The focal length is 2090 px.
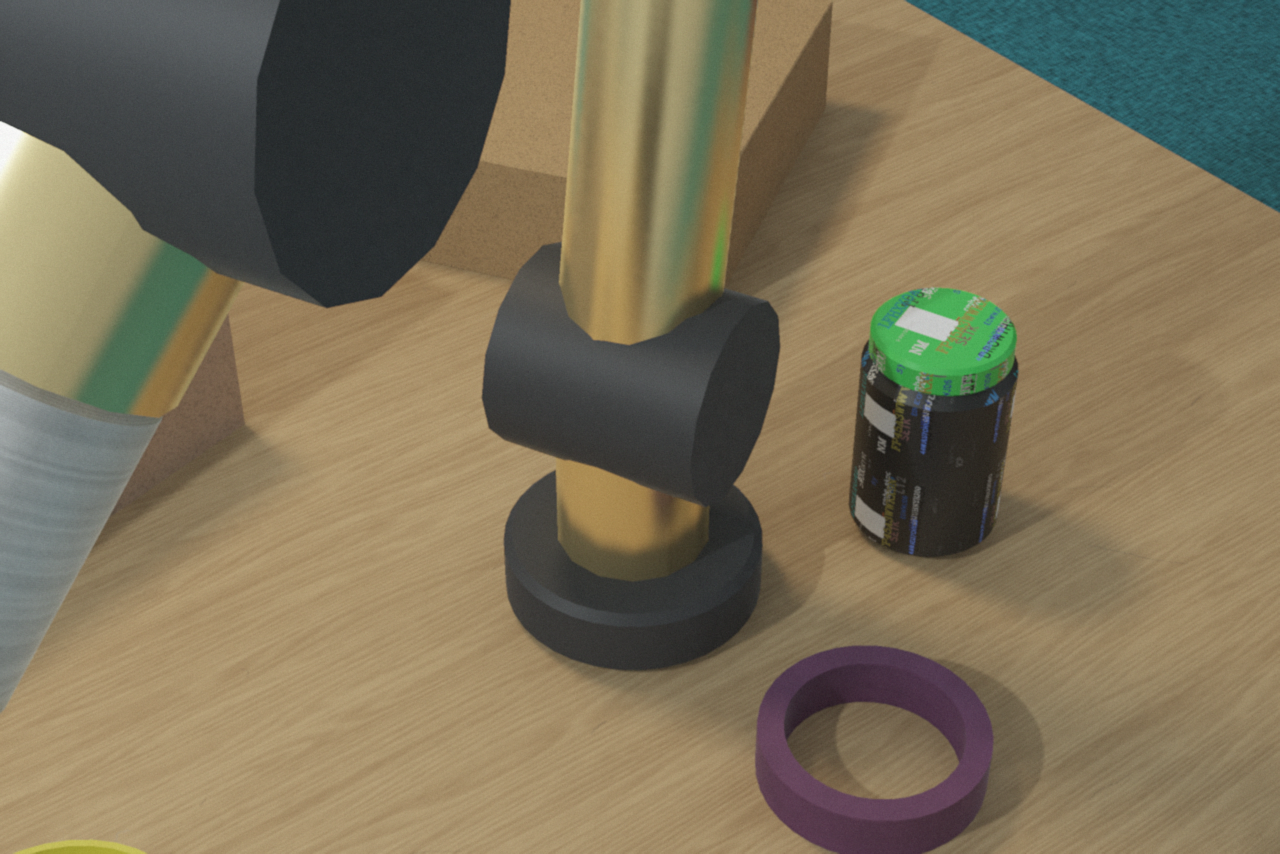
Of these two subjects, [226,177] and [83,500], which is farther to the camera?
[83,500]

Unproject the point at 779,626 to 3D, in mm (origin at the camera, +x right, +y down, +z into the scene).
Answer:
(64, 91, 951)

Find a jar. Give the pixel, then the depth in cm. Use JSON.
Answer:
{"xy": [933, 421], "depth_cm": 92.8}

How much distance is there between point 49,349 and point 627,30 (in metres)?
0.435

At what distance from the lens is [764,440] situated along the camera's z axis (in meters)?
1.054

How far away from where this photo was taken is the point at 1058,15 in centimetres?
283.8

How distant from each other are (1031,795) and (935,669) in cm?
6.6

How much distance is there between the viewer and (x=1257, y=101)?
8.736 ft

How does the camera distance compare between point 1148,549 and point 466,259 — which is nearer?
point 1148,549

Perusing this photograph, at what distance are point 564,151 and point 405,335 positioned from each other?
131 mm

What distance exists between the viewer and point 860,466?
975 mm

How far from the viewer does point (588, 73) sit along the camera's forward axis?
80.8 centimetres

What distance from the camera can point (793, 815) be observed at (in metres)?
0.853

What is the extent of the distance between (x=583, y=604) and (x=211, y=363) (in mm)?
242

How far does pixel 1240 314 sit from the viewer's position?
113.9 cm

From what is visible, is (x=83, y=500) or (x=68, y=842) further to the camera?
(x=68, y=842)

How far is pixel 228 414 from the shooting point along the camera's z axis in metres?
1.050

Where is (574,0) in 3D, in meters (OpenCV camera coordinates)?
(-0.039, -0.257, 1.257)
